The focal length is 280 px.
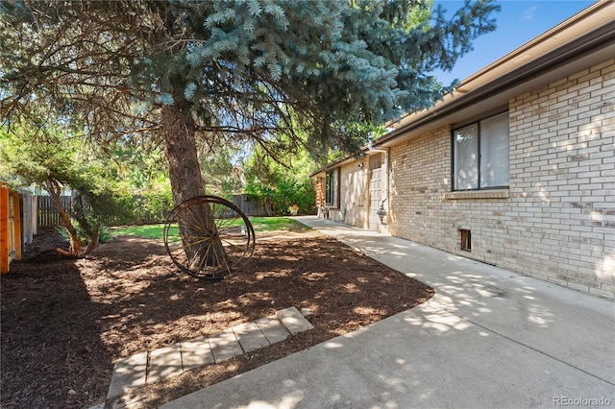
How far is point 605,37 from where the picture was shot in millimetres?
2990

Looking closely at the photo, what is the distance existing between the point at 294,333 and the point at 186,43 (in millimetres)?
3208

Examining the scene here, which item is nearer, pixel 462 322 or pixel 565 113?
pixel 462 322

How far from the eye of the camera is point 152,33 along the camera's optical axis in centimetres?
350

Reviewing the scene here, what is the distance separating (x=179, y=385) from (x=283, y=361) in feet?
2.53

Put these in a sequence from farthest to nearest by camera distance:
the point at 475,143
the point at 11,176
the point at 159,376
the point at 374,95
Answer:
the point at 475,143 > the point at 11,176 > the point at 374,95 > the point at 159,376

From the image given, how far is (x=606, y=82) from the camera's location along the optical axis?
338 cm

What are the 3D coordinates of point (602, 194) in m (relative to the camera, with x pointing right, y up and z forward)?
(3.54, 0.12, 3.40)

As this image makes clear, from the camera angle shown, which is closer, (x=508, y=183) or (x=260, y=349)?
(x=260, y=349)

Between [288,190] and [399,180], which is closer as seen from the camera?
[399,180]

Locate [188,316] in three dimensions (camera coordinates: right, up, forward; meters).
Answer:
(-1.31, -1.24, 3.13)

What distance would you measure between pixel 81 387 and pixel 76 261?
444 cm

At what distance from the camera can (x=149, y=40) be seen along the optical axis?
370 cm

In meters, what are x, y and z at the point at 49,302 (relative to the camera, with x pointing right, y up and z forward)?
(-3.11, -1.19, 3.42)

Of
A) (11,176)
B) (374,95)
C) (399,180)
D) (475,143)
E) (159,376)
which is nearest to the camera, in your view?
(159,376)

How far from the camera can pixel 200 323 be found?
9.76 feet

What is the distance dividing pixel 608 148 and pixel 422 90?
7.40ft

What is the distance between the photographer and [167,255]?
5.89 meters

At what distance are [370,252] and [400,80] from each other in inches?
145

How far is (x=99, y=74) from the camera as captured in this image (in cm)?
398

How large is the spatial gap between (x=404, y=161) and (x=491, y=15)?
4.76 metres

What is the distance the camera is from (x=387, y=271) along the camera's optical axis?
15.6ft

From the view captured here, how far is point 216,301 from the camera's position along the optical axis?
352 cm
